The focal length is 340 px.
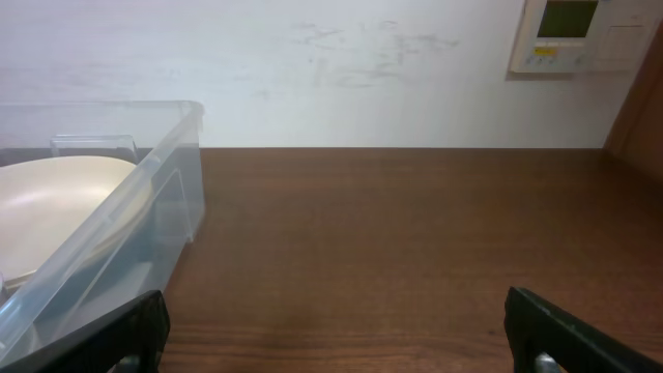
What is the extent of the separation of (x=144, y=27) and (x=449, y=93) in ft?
1.693

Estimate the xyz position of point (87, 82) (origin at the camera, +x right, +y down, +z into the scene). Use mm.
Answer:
(-404, -173, 558)

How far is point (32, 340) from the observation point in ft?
0.504

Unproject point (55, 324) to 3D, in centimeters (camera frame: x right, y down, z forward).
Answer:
(-14.0, 7.2, 17.1)

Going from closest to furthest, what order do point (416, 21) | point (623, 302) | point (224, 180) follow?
point (623, 302) < point (224, 180) < point (416, 21)

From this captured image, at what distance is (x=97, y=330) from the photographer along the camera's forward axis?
2.76 inches

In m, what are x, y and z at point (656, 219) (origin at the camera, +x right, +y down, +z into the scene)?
(0.429, 0.044, 0.437)

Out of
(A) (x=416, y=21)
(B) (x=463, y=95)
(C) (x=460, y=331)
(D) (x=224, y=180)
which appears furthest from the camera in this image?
(B) (x=463, y=95)

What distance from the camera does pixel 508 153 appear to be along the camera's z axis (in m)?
0.618

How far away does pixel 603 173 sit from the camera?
551 millimetres

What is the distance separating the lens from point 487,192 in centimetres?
49.2

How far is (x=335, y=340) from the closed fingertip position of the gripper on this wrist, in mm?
202

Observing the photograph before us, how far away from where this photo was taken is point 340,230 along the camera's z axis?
1.325 feet

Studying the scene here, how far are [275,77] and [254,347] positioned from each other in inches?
17.18

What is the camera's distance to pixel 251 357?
0.260 m

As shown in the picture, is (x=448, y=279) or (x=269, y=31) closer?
(x=448, y=279)

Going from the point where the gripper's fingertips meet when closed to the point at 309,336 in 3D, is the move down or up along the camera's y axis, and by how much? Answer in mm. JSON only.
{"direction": "down", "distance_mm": 90}

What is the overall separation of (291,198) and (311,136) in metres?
0.189

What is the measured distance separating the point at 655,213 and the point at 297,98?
21.55 inches

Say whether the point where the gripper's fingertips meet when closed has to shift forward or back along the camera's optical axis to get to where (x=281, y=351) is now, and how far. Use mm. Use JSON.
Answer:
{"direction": "forward", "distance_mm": 171}

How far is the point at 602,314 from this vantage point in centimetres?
30.1

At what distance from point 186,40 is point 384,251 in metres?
0.453

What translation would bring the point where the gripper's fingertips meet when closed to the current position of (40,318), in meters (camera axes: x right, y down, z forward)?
(-0.140, 0.030, 0.067)

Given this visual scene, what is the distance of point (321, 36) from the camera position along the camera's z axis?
54.4cm

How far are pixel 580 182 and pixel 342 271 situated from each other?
43.3 centimetres

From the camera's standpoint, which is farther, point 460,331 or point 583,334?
point 460,331

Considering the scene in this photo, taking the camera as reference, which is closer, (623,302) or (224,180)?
(623,302)
